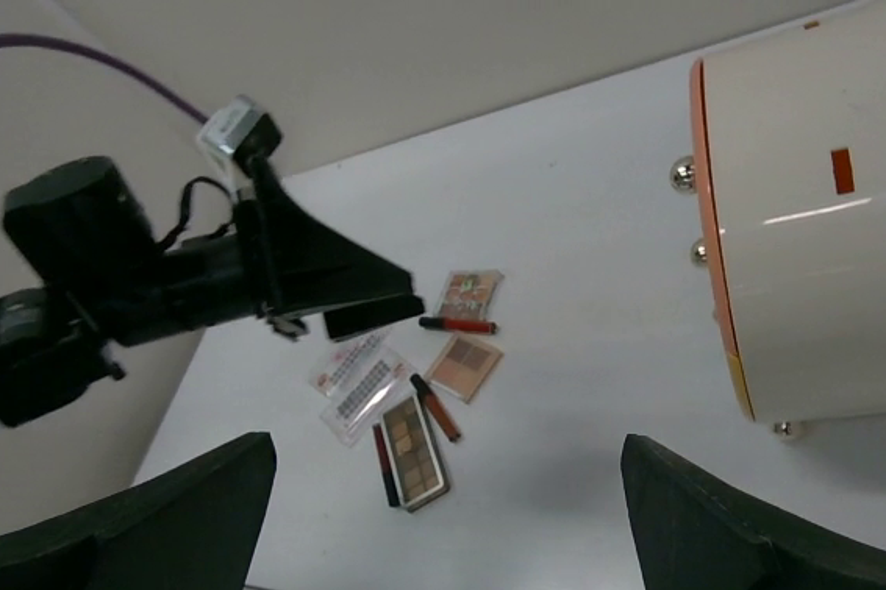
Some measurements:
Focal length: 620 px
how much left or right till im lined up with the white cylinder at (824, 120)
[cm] 17.6 cm right.
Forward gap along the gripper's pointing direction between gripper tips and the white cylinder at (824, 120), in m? Approx. 0.200 m.
